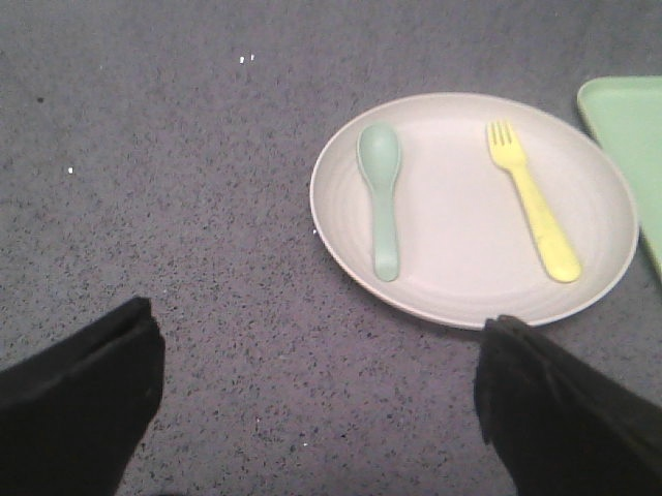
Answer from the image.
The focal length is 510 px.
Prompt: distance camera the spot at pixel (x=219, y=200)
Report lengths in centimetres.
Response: About 40.7 centimetres from the camera.

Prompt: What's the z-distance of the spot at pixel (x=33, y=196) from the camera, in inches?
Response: Depth: 16.5 inches.

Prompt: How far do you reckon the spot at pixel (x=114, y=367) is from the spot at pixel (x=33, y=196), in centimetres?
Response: Somewhere around 39.3 centimetres.

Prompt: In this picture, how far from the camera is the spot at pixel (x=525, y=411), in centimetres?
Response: Roughly 8.9 centimetres from the viewpoint.

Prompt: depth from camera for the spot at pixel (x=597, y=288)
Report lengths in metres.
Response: That's 0.316 metres.

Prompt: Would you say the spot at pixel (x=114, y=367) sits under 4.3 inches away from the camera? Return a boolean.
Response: true

